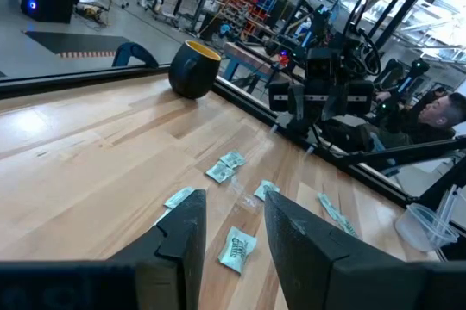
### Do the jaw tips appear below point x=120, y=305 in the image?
No.

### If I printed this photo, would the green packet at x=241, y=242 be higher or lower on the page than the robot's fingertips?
In the photo, the green packet at x=241, y=242 appears lower than the robot's fingertips.

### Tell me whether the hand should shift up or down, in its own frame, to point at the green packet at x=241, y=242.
Move down.

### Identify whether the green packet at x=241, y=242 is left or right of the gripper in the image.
My answer: right.

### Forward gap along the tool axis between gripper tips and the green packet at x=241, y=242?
18.1 centimeters along the approach axis.

